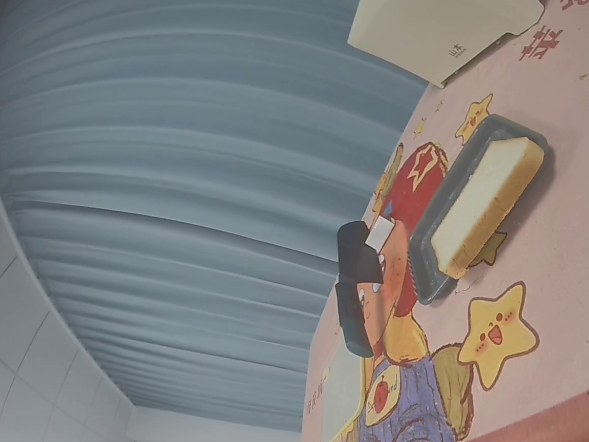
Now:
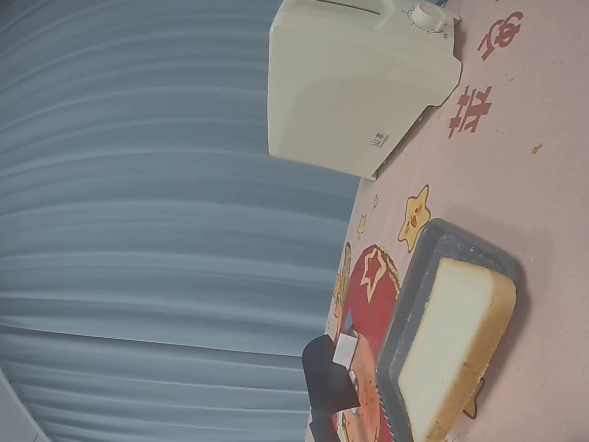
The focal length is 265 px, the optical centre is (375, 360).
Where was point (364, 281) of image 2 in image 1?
[412, 174]
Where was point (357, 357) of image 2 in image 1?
[390, 241]
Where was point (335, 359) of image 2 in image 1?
[368, 242]
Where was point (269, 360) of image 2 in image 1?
[293, 257]
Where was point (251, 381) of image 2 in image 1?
[270, 275]
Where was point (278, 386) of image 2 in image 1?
[297, 285]
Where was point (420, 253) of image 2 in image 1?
[473, 143]
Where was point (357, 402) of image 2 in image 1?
[381, 280]
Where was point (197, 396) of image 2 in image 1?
[216, 282]
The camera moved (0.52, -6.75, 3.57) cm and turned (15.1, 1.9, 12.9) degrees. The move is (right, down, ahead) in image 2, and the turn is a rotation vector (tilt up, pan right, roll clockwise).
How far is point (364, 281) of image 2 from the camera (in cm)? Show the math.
Same point in image 1: (412, 174)
Lens distortion: too large to triangulate
Depth by eye: about 35.3 cm
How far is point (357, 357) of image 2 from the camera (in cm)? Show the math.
Same point in image 1: (390, 241)
Lens distortion: too large to triangulate
Depth by eye: about 36.0 cm
